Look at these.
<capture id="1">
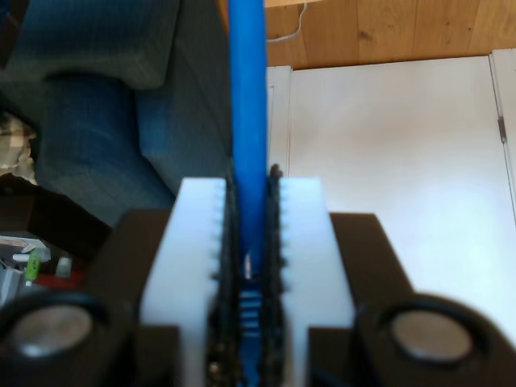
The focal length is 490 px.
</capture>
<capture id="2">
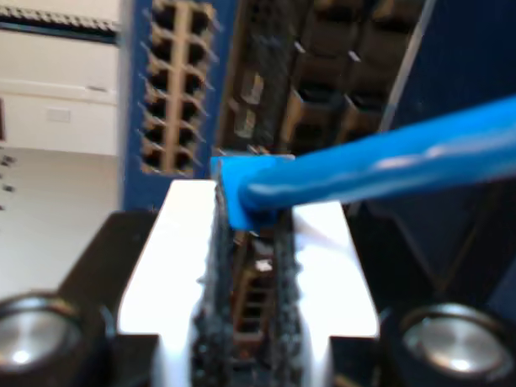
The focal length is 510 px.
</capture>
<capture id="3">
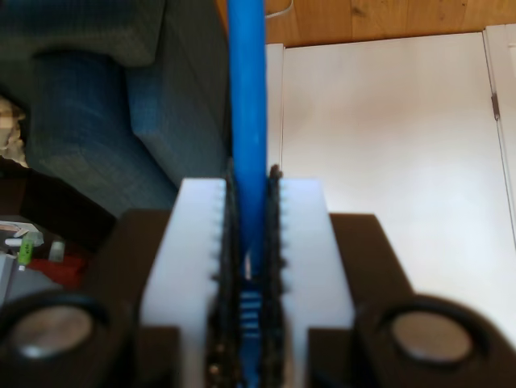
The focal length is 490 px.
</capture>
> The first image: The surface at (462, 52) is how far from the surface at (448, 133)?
Roughly 1.1 feet
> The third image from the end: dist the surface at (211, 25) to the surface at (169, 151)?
Roughly 1.7 feet
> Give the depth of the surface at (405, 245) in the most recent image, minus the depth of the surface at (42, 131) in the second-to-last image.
-5.3 feet
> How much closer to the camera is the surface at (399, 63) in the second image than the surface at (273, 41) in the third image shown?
5.3 feet
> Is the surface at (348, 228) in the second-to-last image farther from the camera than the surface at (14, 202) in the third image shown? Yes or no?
No
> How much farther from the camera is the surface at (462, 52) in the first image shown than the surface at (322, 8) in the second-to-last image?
5.1 feet
